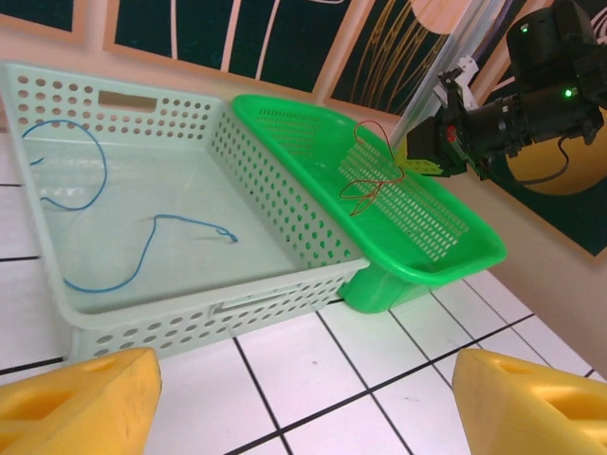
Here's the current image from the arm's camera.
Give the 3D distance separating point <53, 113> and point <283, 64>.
0.318 metres.
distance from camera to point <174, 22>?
0.457 metres.
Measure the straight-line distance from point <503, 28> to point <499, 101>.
0.397 metres.
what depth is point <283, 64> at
0.571 metres.
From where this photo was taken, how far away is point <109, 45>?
0.439 metres.
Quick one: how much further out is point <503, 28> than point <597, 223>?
0.097 metres.
